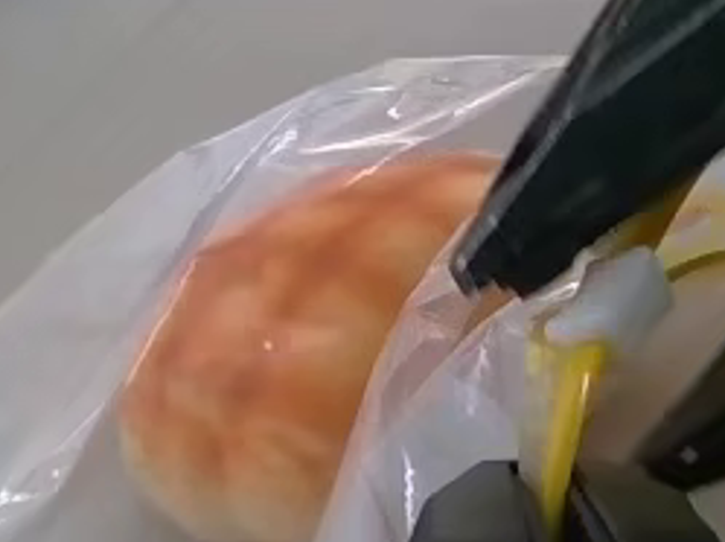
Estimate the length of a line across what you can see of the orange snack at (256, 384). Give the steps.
True size: about 7.1 cm
Endpoints: (184, 529), (364, 170)
Size in the image = sqrt((364 - 184)^2 + (529 - 170)^2) = 402 px
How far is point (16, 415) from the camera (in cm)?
23.3
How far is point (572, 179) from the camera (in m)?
0.095
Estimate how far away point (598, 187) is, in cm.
9.6
